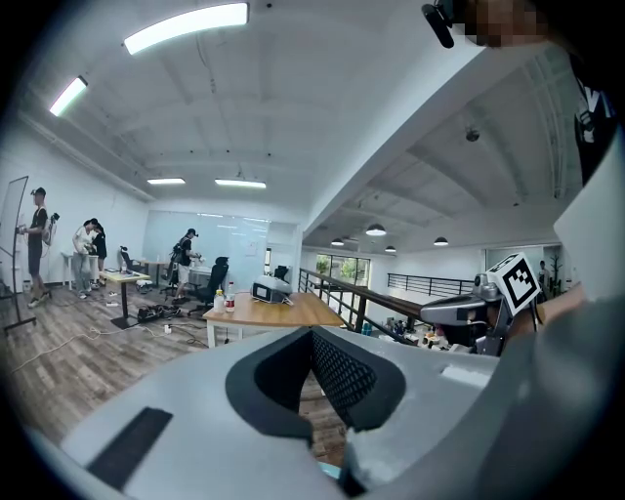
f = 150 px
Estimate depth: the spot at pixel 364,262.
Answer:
About 766.0 cm.
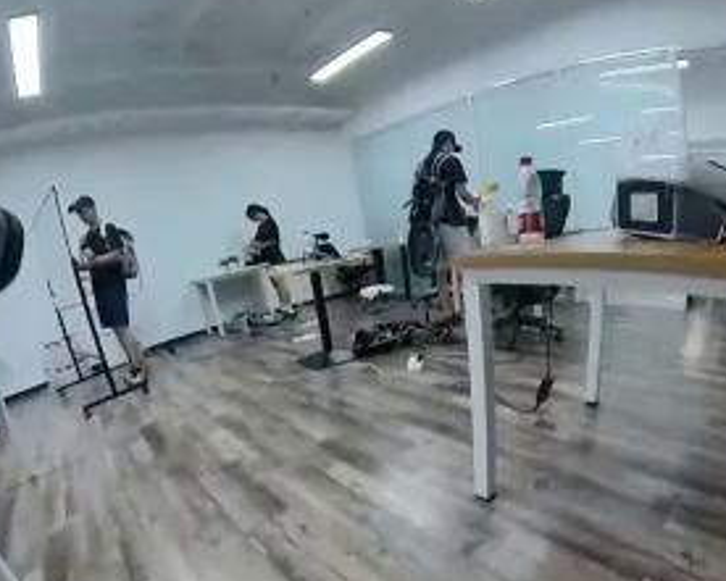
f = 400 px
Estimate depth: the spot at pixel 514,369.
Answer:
About 228.7 cm.
